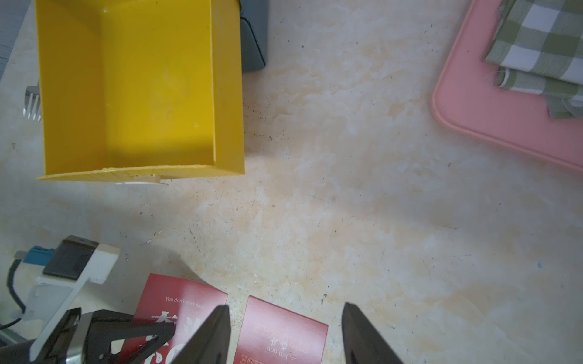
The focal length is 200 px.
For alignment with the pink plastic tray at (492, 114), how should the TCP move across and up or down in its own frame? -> 8.4 in to the right / 2.4 in up
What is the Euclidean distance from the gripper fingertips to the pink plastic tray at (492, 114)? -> 10.9 in
